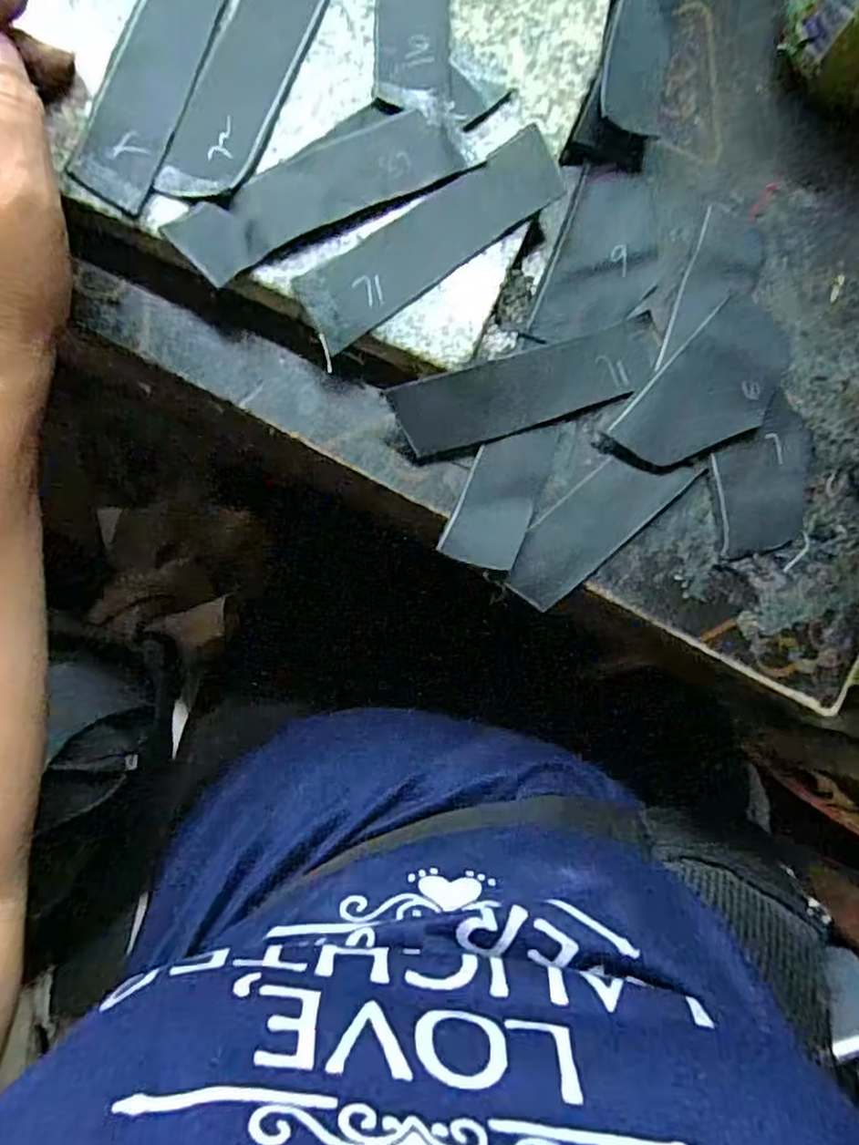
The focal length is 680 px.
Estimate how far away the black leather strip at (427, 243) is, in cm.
26.4
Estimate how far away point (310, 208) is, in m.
0.256
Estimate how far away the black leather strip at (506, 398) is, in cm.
27.4
